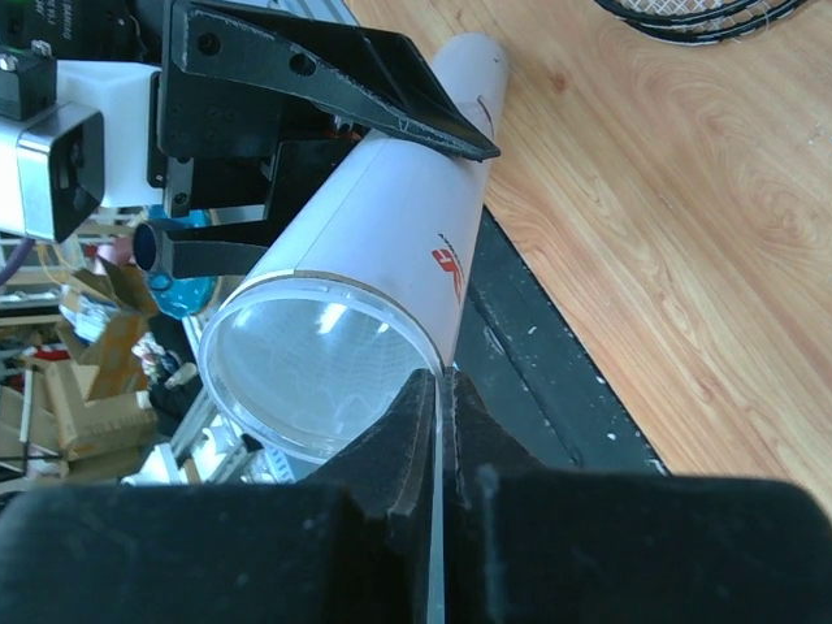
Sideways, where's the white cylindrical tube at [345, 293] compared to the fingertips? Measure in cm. left by 1.6 cm
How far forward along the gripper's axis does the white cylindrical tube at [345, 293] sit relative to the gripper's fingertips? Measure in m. 0.006 m
